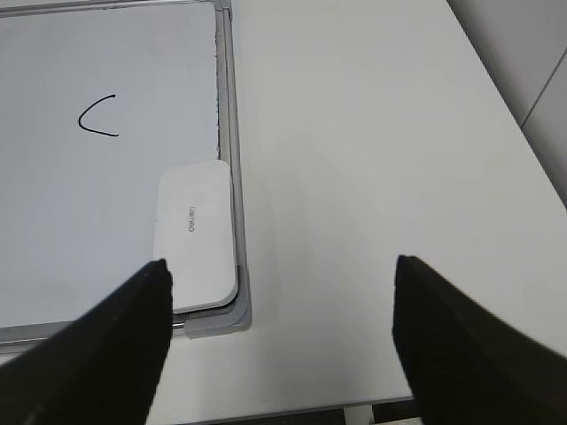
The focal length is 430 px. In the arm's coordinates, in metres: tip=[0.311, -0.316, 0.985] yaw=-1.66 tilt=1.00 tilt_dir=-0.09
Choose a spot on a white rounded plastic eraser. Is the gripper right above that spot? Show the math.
White rounded plastic eraser: at (196, 234)
Going straight down, the gripper lands at: (279, 400)
Gap right in the image ≈ -0.061 m
Gap up in the image ≈ 0.113 m
Image right, in the arm's axes = (cos(yaw), sin(yaw)) = (cos(-1.66), sin(-1.66)) = (-0.089, -0.996)
Image up, in the arm's axes = (-sin(yaw), cos(yaw)) = (0.996, -0.089)
Move = gap right * image right + gap up * image up = -0.061 * (-0.089, -0.996) + 0.113 * (0.996, -0.089) = (0.118, 0.051) m
Goal = tip + move = (0.311, -0.316) + (0.118, 0.051) = (0.429, -0.265) m
Length of the move = sqrt(0.118^2 + 0.051^2) = 0.129 m
Lined up (within 0.02 m)? 0.129 >= 0.02, so no
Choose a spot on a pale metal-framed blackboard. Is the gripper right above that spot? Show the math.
Pale metal-framed blackboard: at (107, 222)
Going straight down, the gripper lands at: (279, 400)
Gap right in the image ≈ -0.147 m
Gap up in the image ≈ 0.146 m
Image right, in the arm's axes = (cos(yaw), sin(yaw)) = (cos(-1.66), sin(-1.66)) = (-0.089, -0.996)
Image up, in the arm's axes = (-sin(yaw), cos(yaw)) = (0.996, -0.089)
Move = gap right * image right + gap up * image up = -0.147 * (-0.089, -0.996) + 0.146 * (0.996, -0.089) = (0.158, 0.133) m
Goal = tip + move = (0.311, -0.316) + (0.158, 0.133) = (0.469, -0.183) m
Length of the move = sqrt(0.158^2 + 0.133^2) = 0.207 m
Lined up (within 0.02 m)? 0.207 >= 0.02, so no
